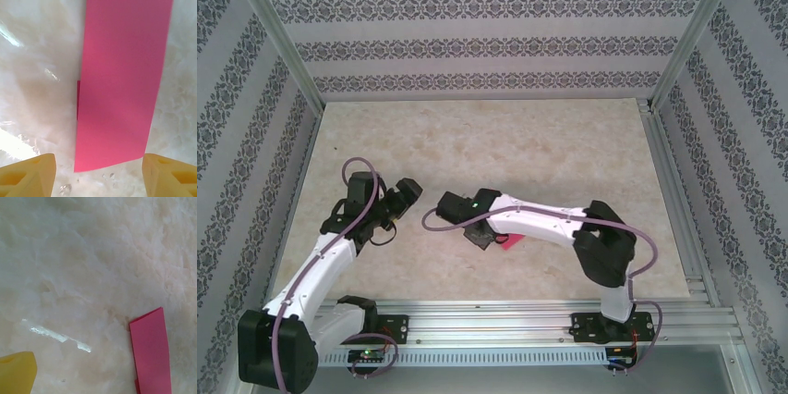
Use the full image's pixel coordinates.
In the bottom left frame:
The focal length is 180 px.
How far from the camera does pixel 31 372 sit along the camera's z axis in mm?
93

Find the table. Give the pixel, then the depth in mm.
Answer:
(109, 251), 252 mm

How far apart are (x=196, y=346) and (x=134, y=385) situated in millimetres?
219

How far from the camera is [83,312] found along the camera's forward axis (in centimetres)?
23.2

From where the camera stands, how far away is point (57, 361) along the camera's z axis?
0.214 metres

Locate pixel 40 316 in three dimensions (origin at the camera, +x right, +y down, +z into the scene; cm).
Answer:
(-6.0, 2.2, 20.1)

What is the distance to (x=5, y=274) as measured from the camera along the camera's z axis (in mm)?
180

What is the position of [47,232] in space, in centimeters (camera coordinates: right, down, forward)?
(-5.4, -6.7, 20.2)

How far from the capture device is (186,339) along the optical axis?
1.287 feet

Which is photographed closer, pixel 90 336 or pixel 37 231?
pixel 37 231

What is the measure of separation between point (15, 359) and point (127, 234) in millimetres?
236

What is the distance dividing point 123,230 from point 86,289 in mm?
106

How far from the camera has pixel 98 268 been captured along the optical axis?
24.3 centimetres

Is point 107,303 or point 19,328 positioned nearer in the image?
point 19,328

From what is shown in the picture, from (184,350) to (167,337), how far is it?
0.255ft

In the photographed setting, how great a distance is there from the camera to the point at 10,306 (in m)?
0.184

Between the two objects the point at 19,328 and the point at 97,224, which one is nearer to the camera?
the point at 19,328

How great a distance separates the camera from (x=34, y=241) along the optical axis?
0.638 ft
